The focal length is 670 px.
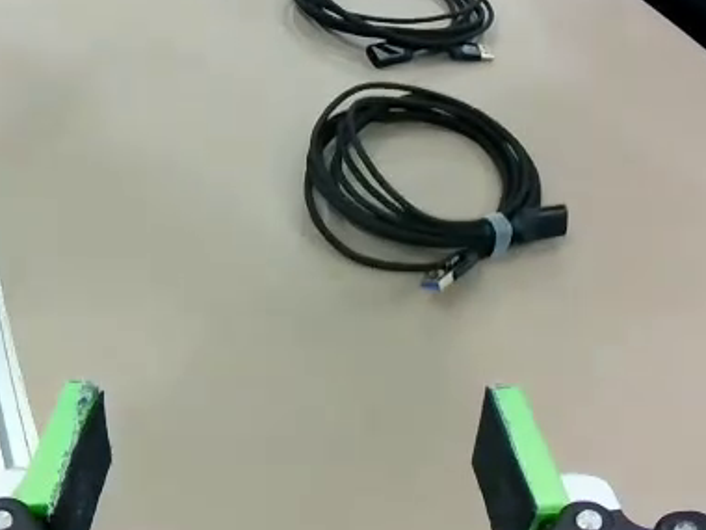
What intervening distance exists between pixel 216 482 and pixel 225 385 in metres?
0.05

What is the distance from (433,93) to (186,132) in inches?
6.12

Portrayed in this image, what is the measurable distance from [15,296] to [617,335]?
0.31m

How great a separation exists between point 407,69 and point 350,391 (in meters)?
0.25

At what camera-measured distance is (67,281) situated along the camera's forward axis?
1.031ft

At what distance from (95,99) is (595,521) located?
0.40 meters

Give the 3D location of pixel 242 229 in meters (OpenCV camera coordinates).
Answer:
(-0.058, -0.018, 0.349)

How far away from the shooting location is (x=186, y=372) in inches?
11.56

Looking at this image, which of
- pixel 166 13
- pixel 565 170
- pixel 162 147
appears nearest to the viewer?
pixel 162 147

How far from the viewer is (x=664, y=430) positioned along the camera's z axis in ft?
0.99

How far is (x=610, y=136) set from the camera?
439 mm

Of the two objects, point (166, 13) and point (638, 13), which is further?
point (638, 13)

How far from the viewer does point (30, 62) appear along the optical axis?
1.386ft

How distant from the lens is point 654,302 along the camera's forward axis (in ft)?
1.16

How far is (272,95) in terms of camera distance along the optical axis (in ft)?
1.38

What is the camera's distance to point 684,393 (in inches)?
12.51

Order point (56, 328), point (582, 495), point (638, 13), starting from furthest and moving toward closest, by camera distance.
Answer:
point (638, 13) → point (56, 328) → point (582, 495)

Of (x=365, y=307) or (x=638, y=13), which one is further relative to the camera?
(x=638, y=13)

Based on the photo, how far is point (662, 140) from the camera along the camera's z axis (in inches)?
17.58

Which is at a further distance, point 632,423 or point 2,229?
point 2,229

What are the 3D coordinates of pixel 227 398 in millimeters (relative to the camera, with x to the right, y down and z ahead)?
(-54, 59, 289)

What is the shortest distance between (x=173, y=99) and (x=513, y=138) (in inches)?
8.46

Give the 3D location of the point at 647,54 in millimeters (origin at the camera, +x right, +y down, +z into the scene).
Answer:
(255, -172, 520)
